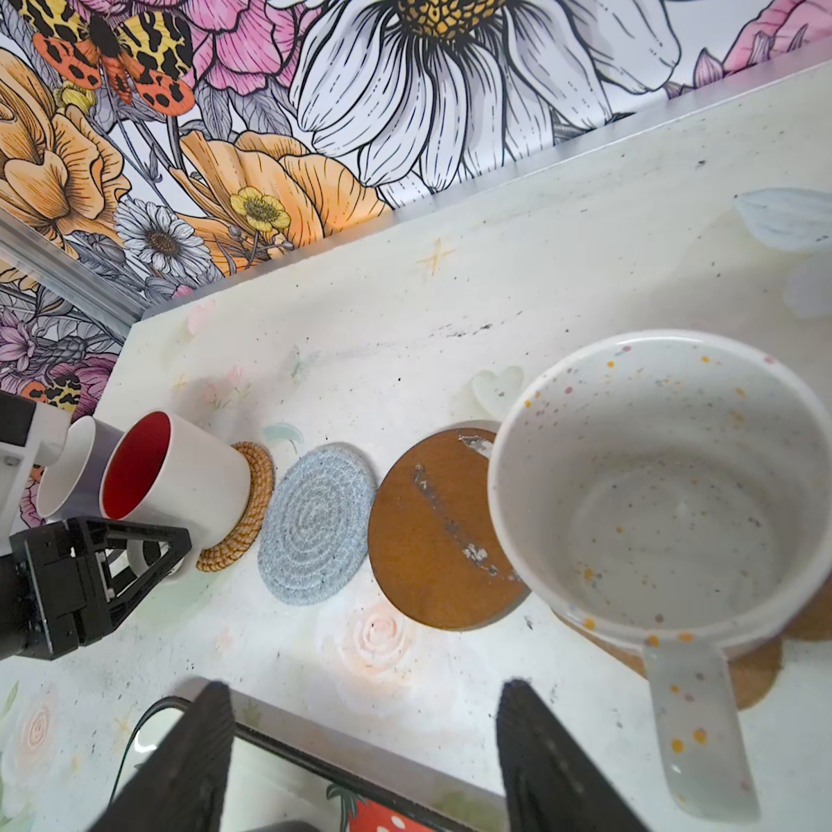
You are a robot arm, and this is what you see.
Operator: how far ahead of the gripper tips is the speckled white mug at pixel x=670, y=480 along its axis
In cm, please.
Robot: 11.4 centimeters.
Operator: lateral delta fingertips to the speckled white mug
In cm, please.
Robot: That's 13.9 centimeters right.
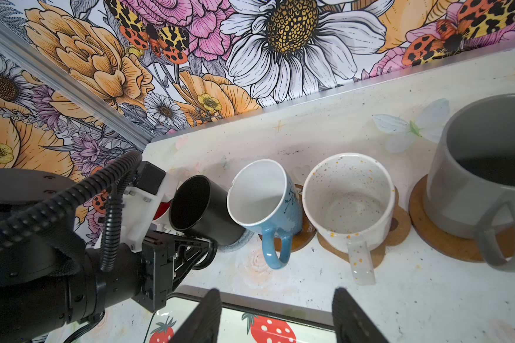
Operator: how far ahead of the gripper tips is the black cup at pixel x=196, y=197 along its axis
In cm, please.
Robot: 23.2 centimeters.
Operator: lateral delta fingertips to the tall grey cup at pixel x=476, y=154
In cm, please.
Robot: That's 20.1 centimeters right.
